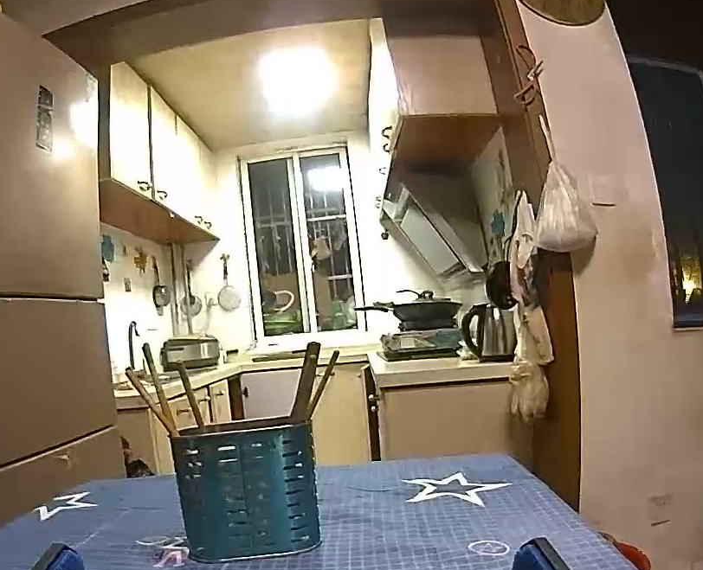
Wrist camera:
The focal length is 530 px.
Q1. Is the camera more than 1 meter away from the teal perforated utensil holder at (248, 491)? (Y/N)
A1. N.

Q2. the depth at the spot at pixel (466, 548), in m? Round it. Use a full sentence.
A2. The range from the camera to the spot at pixel (466, 548) is 0.5 meters.

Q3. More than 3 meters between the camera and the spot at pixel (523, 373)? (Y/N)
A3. N.

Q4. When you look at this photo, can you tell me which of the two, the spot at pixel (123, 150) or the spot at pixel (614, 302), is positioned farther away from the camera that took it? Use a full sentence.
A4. Between the spot at pixel (614, 302) and the spot at pixel (123, 150), the one that lies farther from the camera is the spot at pixel (123, 150).

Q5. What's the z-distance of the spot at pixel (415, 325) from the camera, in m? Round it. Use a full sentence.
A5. The distance from the camera to the spot at pixel (415, 325) comes out to 2.4 meters.

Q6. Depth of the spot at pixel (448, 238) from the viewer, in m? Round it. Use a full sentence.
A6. The estimated depth of the spot at pixel (448, 238) from the camera is 2.3 meters.

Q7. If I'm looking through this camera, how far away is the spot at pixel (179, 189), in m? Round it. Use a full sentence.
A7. The depth at the spot at pixel (179, 189) is 2.8 meters.

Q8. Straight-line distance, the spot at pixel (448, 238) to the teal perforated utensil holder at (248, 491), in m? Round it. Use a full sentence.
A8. The teal perforated utensil holder at (248, 491) lies at a distance from the spot at pixel (448, 238) of about 2.0 meters.

